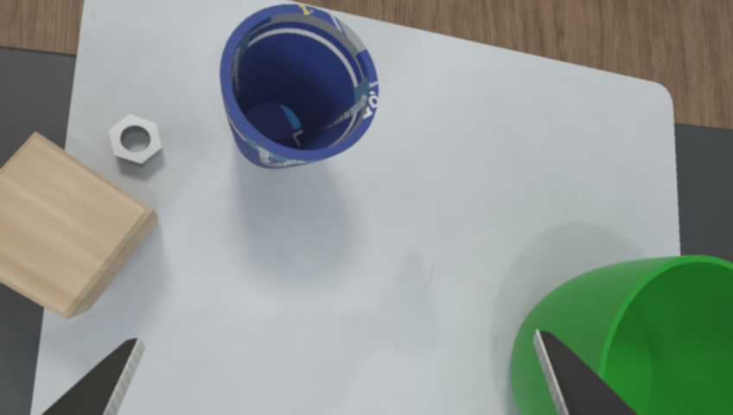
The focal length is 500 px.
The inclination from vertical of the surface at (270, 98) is 11°.
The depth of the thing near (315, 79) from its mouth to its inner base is 2.3 inches.
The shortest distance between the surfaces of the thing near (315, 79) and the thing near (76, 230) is 1.3 inches.
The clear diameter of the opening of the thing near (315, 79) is 1.7 inches.
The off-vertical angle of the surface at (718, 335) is 8°.
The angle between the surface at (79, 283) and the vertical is 89°.
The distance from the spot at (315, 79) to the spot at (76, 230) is 3.7 inches.
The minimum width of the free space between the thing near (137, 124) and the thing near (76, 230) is 0.4 inches.
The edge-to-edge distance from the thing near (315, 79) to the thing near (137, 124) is 1.0 inches.
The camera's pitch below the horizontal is 69°.
